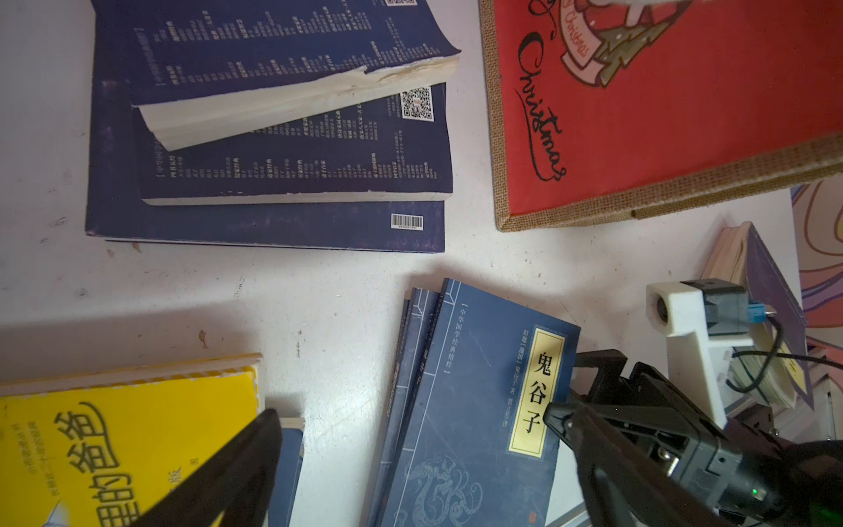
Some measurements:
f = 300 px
Input: Along the gripper frame's vertical axis, how far is the yellow book located at (113,433) from where the gripper points in meters? Leave out the unit. Use signs: + is down.
Output: 0.043
Input: In the wrist-mounted camera's frame, is an up or a down shift needed to point at the canvas bag located at (661,114)?
Output: up
Input: Tell me whether the jaws would still fall short of the canvas bag located at (661,114) once pushed 0.07 metres along their axis. Answer yes or no.
Output: yes
